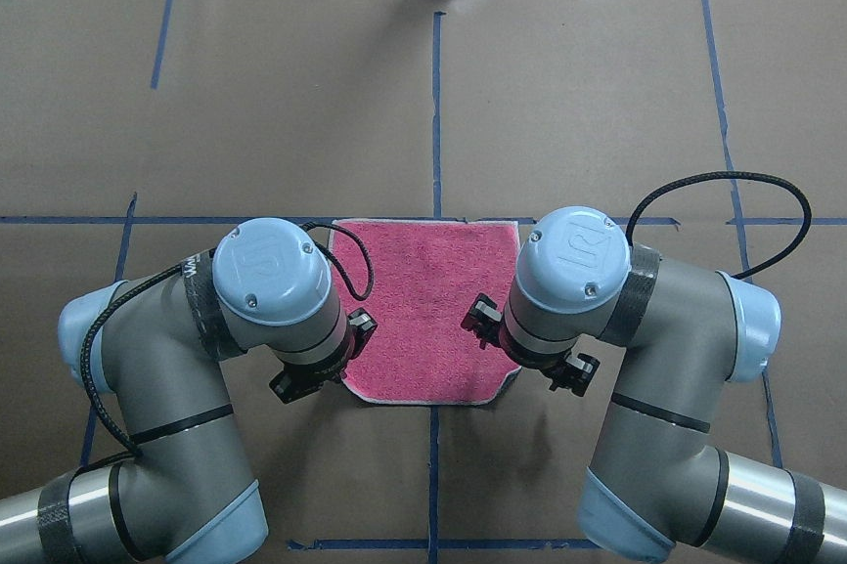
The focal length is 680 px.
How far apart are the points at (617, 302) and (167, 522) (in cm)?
35.5
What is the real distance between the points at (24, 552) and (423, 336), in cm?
46.8
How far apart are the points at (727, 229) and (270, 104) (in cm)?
64.6
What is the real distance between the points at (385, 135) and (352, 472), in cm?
45.5
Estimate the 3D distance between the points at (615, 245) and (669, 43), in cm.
65.3
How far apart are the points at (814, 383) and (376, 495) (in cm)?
53.7
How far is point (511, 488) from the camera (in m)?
0.778
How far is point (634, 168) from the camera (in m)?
0.930
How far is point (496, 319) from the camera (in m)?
0.698
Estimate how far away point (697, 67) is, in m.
0.985
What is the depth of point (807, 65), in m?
0.985
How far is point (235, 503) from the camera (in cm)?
49.2
